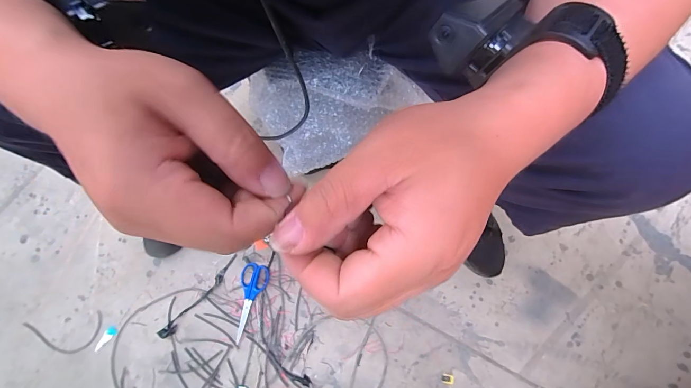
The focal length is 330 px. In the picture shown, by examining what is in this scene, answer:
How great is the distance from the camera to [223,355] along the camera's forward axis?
68.3cm

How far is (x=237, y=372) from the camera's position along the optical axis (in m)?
0.678

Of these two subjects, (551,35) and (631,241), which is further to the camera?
(631,241)

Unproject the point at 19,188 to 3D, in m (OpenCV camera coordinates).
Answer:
(-0.738, -0.011, 0.744)

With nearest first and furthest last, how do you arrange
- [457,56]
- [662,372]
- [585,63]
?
1. [585,63]
2. [457,56]
3. [662,372]

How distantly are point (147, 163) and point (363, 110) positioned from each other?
1.415 feet

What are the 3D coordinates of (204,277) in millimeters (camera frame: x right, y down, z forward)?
(-306, 182, 714)

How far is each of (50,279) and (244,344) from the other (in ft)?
1.482

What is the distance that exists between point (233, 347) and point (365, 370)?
0.279 metres

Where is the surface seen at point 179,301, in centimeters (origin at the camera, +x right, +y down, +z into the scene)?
(-35.5, 23.1, 70.3)

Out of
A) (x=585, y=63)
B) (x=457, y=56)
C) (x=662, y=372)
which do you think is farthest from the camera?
(x=662, y=372)

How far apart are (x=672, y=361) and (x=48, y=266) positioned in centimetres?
133.0

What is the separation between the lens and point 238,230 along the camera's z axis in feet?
0.447

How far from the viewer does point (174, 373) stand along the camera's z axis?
0.671 meters

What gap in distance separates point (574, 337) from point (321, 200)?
789mm

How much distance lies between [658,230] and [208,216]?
3.110 feet

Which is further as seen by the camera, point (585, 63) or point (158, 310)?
point (158, 310)

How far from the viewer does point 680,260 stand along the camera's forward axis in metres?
0.698

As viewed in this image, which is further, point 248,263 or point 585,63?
point 248,263

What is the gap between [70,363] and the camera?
0.691 metres

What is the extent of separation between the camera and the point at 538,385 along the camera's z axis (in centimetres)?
66.9

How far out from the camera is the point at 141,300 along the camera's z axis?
71.1cm

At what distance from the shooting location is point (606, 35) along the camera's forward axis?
0.169m
